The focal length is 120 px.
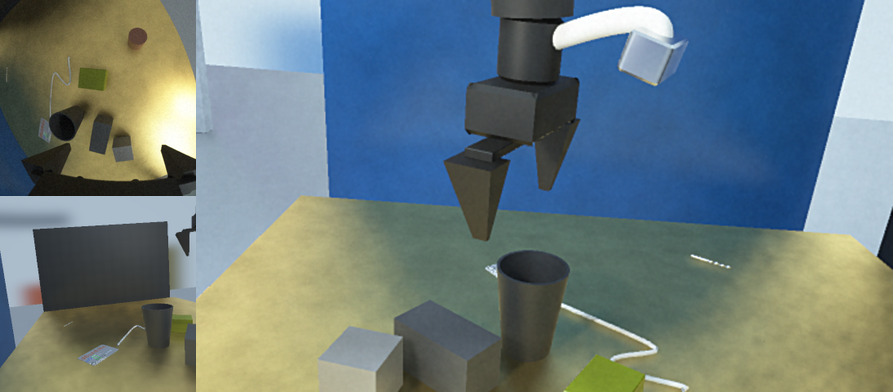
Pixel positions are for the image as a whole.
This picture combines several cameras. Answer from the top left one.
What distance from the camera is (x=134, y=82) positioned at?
29.8 cm

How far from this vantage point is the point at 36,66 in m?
0.349

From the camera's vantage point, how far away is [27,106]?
388 mm

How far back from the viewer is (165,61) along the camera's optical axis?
26.8 cm

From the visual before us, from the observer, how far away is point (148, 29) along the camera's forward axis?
261 mm

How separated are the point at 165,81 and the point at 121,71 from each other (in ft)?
0.405

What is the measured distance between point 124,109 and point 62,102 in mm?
183

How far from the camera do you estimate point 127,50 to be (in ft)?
0.934

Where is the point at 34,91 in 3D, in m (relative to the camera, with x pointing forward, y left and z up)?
(0.368, 0.216, 0.024)

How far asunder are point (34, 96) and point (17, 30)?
10.58 inches

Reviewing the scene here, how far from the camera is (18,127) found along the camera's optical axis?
0.426 m

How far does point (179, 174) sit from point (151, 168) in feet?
1.196

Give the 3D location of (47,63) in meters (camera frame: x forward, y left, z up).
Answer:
(0.338, 0.159, 0.106)

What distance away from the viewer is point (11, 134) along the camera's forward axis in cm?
56.9
